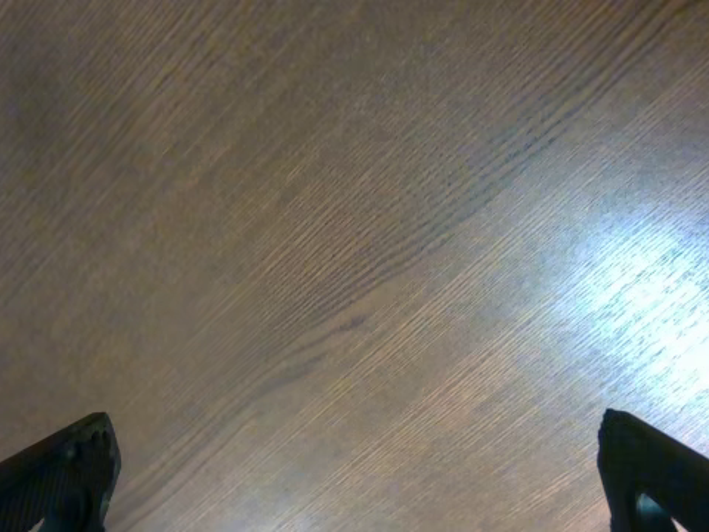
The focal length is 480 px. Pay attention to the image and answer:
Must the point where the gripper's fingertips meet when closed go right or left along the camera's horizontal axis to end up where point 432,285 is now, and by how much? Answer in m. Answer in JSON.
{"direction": "right", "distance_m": 0.050}

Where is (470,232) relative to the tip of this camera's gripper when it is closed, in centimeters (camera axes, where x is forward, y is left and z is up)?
(19.9, -7.2, 5.5)

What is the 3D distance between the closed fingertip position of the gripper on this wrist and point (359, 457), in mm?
258

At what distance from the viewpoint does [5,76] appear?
0.273 meters

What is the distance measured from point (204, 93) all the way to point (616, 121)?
239 millimetres

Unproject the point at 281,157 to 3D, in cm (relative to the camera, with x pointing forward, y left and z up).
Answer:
(28.4, 4.3, 6.4)

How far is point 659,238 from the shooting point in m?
0.294

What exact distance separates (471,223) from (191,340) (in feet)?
0.638

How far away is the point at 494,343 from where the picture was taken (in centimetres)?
31.2

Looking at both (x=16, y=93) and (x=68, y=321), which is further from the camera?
(x=68, y=321)

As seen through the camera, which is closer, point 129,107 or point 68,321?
point 129,107

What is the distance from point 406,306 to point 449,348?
0.040 metres

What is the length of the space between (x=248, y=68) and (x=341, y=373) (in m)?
0.196

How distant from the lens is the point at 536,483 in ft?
1.105

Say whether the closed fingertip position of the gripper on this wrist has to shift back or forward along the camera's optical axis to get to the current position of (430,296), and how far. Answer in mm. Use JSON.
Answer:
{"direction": "forward", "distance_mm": 209}

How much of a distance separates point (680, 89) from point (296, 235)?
23.7 cm

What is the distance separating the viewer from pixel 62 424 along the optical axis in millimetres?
329

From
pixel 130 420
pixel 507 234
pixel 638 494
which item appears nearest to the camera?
pixel 638 494

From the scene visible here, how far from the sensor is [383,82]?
27.3 cm

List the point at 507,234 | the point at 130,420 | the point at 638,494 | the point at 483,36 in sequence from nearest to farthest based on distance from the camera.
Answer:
the point at 638,494
the point at 483,36
the point at 507,234
the point at 130,420

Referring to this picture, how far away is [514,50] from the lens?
0.882ft

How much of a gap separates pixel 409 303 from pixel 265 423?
0.424 feet

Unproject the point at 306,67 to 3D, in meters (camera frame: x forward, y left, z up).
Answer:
(0.271, 0.027, 0.113)

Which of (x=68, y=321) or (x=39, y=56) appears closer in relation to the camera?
(x=39, y=56)

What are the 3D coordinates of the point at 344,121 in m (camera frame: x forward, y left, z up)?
(0.279, 0.006, 0.084)

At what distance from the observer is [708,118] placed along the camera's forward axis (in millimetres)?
277

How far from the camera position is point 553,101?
27.5 cm
